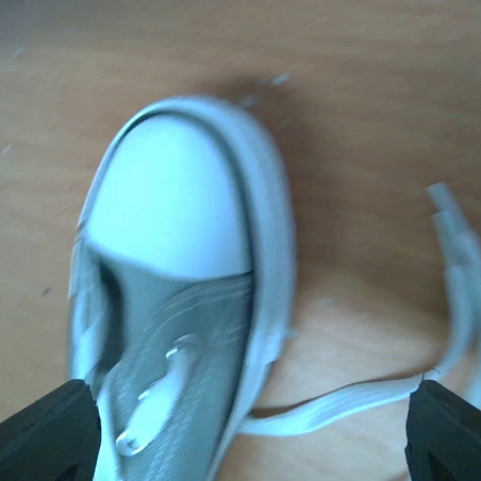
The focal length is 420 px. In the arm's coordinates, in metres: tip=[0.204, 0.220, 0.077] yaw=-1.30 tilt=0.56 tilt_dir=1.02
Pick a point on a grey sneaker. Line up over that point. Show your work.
Grey sneaker: pixel (183, 265)
Going straight down, the gripper lands at: (323, 337)
Gap right in the image: about -0.032 m
Gap up in the image: about 0.030 m
Image right, in the arm's axes = (cos(yaw), sin(yaw)) = (cos(-1.30), sin(-1.30)) = (0.267, -0.964)
Image up, in the arm's axes = (-sin(yaw), cos(yaw)) = (0.964, 0.267)
Move = gap right * image right + gap up * image up = -0.032 * (0.267, -0.964) + 0.030 * (0.964, 0.267) = (0.020, 0.039) m
Target = tip + move = (0.204, 0.220) + (0.020, 0.039) = (0.224, 0.259) m
Length of the move = sqrt(0.020^2 + 0.039^2) = 0.044 m
Lined up to begin with (within 0.02 m)? 0.044 >= 0.02, so no
